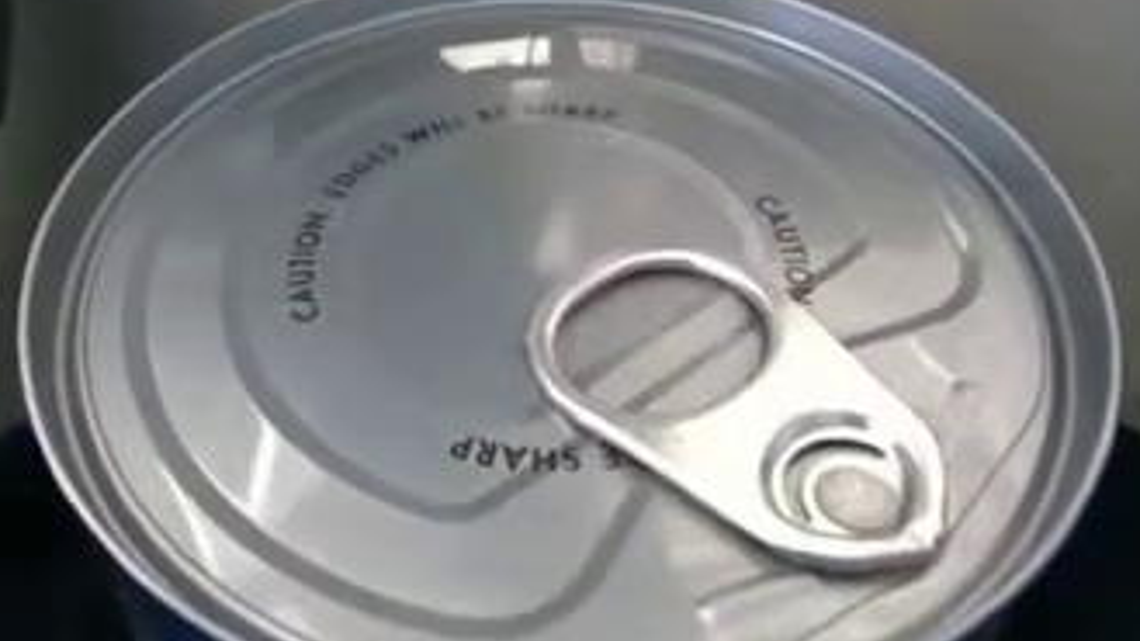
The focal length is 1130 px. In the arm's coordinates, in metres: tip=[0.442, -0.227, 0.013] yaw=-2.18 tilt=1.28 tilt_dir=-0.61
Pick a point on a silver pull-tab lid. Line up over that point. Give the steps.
Silver pull-tab lid: pixel (805, 459)
Going straight down, the gripper lands at: (553, 390)
Error right in the picture ≈ 0.013 m
Error up in the picture ≈ -0.026 m
Picture right, in the arm's axes = (cos(yaw), sin(yaw)) = (cos(-2.18), sin(-2.18)) = (-0.572, -0.820)
Picture up, in the arm's axes = (-sin(yaw), cos(yaw)) = (0.820, -0.572)
Move = error right × picture right + error up × picture up = 0.013 × (-0.572, -0.820) + (-0.026) × (0.820, -0.572) = (-0.029, 0.004) m
Goal = tip + move = (0.442, -0.227) + (-0.029, 0.004) = (0.413, -0.223) m
Distance to move = √((-0.029)² + 0.004²) = 0.029 m
Lined up before the move (within 0.02 m)? 0.029 ≥ 0.02, so no
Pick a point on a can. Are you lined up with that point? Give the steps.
Can: pixel (566, 334)
Going straight down, the gripper lands at: (553, 390)
Error right in the picture ≈ -0.002 m
Error up in the picture ≈ -0.016 m, after correcting for the viewing angle (in raw pixels, the point is above the landing spot)
Picture right, in the arm's axes = (cos(yaw), sin(yaw)) = (cos(-2.18), sin(-2.18)) = (-0.572, -0.820)
Picture up, in the arm's axes = (-sin(yaw), cos(yaw)) = (0.820, -0.572)
Move = error right × picture right + error up × picture up = -0.002 × (-0.572, -0.820) + (-0.016) × (0.820, -0.572) = (-0.012, 0.011) m
Goal = tip + move = (0.442, -0.227) + (-0.012, 0.011) = (0.430, -0.216) m
Distance to move = √((-0.012)² + 0.011²) = 0.016 m
Lined up (within 0.02 m)? 0.016 < 0.02, so yes
